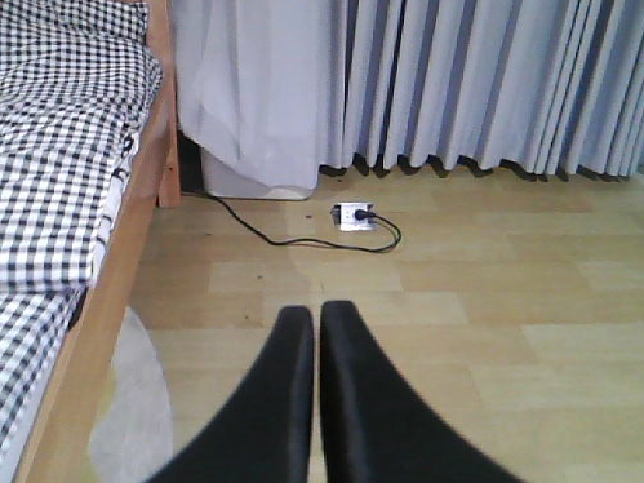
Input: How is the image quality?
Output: The image is somewhat soft and low in resolution, with the dark shape in the foreground blurred.
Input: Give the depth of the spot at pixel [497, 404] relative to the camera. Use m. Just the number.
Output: 1.36
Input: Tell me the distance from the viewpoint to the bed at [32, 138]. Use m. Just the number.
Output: 0.95
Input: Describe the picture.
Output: A room with a light wood-look floor, a bed with black-and-white checkered bedding on the left, pale curtains at the back, a small white box with a black cable on the floor, and a blurry dark shape in the foreground.
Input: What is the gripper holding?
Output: Nothing visible
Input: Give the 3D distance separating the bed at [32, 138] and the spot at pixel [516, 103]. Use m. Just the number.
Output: 1.53
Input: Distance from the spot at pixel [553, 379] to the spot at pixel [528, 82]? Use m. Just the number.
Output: 0.99
